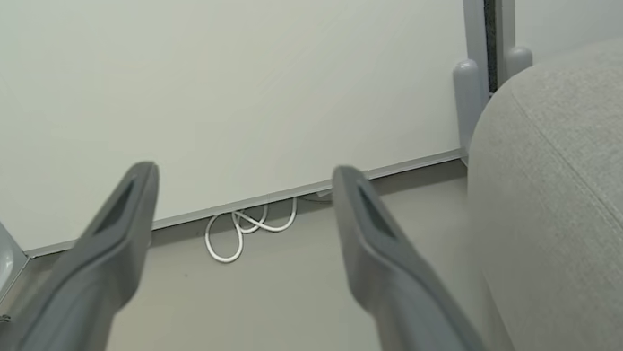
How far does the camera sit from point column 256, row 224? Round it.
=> About 90 cm from the camera.
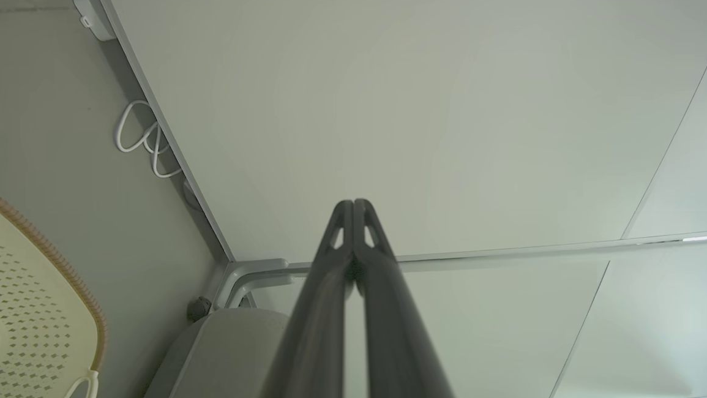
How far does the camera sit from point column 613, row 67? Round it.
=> About 57 cm from the camera.
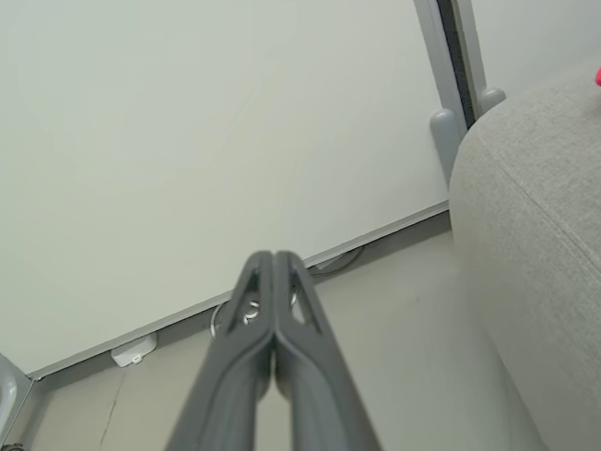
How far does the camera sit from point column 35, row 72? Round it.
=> About 62 cm from the camera.
